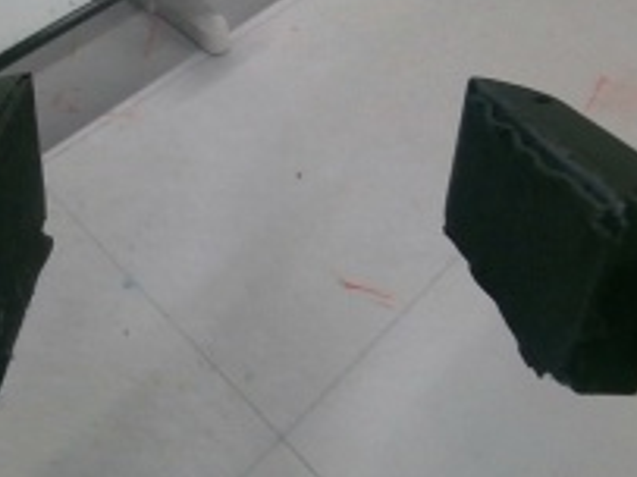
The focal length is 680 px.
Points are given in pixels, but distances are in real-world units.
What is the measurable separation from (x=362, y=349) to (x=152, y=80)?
0.323 ft

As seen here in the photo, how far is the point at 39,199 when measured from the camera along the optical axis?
10.5 cm

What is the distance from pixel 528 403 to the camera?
16.7 centimetres

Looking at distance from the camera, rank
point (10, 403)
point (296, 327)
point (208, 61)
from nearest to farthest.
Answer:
point (10, 403) → point (296, 327) → point (208, 61)

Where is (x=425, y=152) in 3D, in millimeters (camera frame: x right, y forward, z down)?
(29, 200, -25)

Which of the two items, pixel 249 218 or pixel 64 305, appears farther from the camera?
pixel 249 218

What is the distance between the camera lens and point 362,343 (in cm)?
16.6

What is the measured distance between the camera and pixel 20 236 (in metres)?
0.09

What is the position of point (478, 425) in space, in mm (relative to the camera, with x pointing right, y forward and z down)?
(34, 162, 41)

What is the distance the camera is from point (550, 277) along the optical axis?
9.3cm

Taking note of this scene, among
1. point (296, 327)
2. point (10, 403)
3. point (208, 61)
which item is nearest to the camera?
point (10, 403)

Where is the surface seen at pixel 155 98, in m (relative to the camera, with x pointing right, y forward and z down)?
(-0.048, 0.192, -0.041)

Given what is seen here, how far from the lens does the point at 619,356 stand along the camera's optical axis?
0.09 m

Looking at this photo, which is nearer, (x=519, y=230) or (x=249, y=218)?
(x=519, y=230)

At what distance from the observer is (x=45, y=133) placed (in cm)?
18.0

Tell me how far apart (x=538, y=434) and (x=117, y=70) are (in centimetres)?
14.6

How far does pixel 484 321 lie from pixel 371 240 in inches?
1.31

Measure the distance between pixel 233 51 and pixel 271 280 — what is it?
0.08m

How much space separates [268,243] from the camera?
175 millimetres

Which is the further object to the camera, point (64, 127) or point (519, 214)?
point (64, 127)

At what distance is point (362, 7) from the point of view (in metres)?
0.23

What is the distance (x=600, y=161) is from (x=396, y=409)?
0.283ft

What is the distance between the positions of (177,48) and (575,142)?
14.1cm
